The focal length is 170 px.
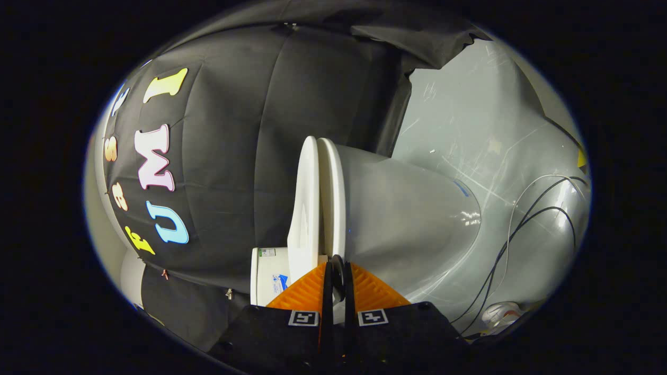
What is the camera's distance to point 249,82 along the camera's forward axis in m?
0.485

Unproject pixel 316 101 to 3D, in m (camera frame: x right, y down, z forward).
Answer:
(-0.068, -0.382, 0.598)

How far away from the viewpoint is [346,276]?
0.362ft

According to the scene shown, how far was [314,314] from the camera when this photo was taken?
6.3cm

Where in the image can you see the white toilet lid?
(308, 210)

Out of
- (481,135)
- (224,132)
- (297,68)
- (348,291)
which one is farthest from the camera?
(224,132)

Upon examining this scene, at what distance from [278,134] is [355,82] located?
1.303 feet

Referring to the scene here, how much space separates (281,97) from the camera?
21.88 inches

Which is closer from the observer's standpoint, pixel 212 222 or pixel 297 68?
pixel 297 68

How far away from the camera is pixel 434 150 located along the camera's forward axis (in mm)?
464

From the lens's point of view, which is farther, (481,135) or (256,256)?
(256,256)

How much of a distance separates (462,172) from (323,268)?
1.396 feet

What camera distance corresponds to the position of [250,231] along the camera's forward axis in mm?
800

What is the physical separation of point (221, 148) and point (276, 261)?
545 millimetres

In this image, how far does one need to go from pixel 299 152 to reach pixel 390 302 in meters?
0.674

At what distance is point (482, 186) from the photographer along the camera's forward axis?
0.289m

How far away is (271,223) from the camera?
2.653 feet

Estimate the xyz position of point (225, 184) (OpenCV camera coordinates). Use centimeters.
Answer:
(-47.3, -2.3, 66.0)
